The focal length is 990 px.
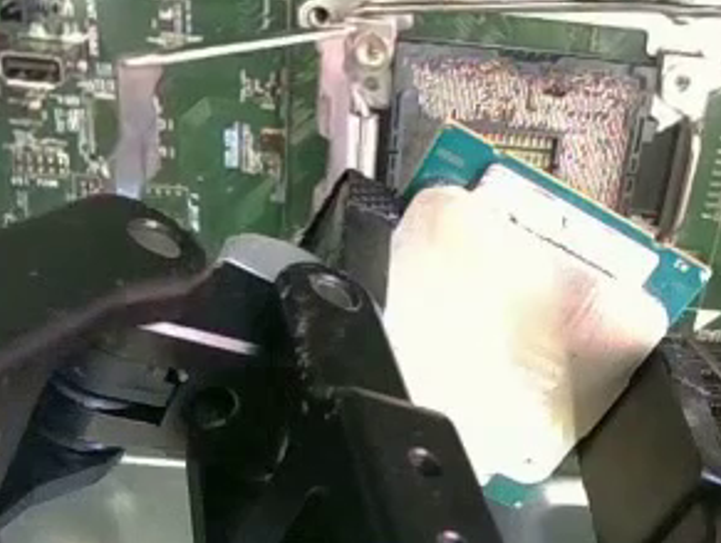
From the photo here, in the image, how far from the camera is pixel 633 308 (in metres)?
0.144

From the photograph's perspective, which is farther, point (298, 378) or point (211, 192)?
point (211, 192)

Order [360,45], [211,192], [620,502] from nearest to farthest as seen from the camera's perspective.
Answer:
[620,502] → [360,45] → [211,192]

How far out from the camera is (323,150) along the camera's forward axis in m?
0.241

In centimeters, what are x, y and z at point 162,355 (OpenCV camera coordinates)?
(-2.1, 0.9, 10.7)

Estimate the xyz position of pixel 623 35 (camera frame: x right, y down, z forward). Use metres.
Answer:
(0.059, -0.053, 0.223)

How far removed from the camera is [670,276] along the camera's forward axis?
144 mm

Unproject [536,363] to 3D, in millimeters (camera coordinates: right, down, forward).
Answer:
(27, 14, 149)

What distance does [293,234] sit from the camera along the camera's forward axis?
0.821ft

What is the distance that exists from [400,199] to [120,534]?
0.144 m

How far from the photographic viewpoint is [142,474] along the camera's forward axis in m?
0.270

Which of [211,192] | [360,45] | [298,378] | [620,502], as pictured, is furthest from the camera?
[211,192]

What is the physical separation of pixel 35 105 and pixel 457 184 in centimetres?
13.9

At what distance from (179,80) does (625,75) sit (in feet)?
0.337

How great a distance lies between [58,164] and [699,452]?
176 mm

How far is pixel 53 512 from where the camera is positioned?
25.4 cm

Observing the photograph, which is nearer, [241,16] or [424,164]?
[424,164]

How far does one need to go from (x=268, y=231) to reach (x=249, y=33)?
48 millimetres

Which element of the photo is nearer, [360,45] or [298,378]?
[298,378]

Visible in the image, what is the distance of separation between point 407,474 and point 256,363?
0.100 feet

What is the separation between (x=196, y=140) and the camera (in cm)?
24.2

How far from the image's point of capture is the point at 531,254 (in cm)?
14.3

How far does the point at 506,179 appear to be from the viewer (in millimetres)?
139
